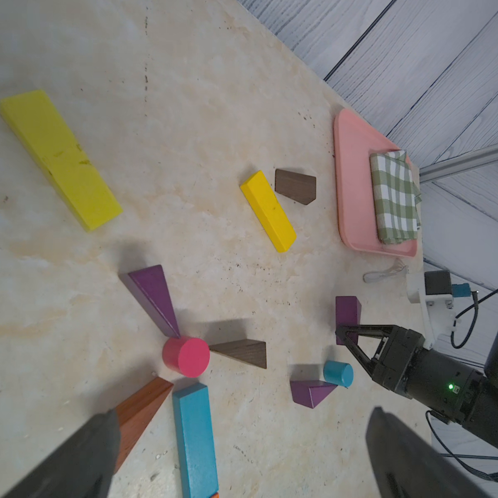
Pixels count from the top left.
The end effector points straight at the long yellow bar at pixel <30, 115> after shifting 5 inches left and 3 inches up.
To bring the tool in line with the pink cylinder at pixel <185, 351>, nudge it left.
The pink cylinder at pixel <185, 351> lies ahead of the gripper tips, along the gripper axis, by 4 inches.
